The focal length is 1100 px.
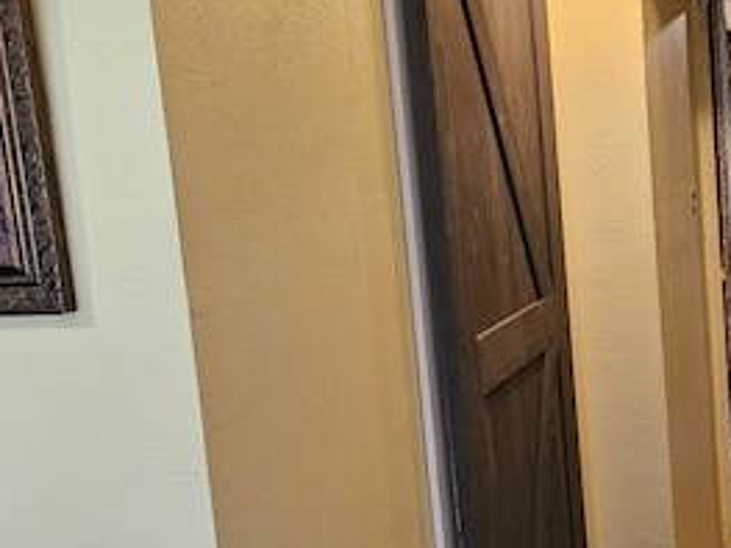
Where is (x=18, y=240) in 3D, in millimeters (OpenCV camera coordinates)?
(-427, -40, 1366)

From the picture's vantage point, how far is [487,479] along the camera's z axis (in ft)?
6.81

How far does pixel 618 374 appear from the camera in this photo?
284 centimetres

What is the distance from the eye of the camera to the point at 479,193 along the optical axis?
2.09 m

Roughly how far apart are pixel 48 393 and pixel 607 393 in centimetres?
178

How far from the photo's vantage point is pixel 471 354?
200 centimetres

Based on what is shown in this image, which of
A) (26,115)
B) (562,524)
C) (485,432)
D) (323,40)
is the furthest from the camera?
(562,524)

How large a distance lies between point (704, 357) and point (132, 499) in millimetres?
2365

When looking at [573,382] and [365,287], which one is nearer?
[365,287]

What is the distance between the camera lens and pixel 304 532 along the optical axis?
1566 mm

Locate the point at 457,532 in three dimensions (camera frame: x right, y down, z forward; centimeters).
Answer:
(17, 48, 203)

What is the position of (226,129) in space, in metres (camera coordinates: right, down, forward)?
(-0.18, -0.19, 1.43)

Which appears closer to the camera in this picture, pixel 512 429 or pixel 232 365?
pixel 232 365

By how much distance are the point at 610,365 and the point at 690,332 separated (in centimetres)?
45

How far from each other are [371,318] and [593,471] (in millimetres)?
1310

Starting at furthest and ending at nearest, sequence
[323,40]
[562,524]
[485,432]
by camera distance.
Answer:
[562,524] → [485,432] → [323,40]

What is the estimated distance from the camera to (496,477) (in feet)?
6.96

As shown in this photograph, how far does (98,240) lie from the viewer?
4.41 ft

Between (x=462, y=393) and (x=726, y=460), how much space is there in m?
1.87

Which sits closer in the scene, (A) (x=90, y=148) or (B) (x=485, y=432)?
(A) (x=90, y=148)

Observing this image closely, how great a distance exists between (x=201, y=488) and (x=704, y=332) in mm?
2354

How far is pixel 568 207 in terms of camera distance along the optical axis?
2.81 metres

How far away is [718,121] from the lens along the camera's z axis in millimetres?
3468
